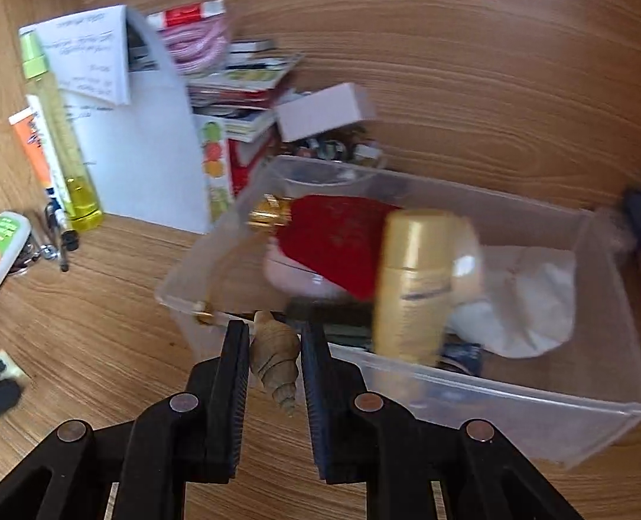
The picture puts pixel <57, 211> at a depth of 34.3cm.
In the real scene, pixel <57, 211> and pixel <223, 36> are separated by 27.8cm, point to point.
From pixel <309, 181> to pixel <433, 292> it is 15.3cm.
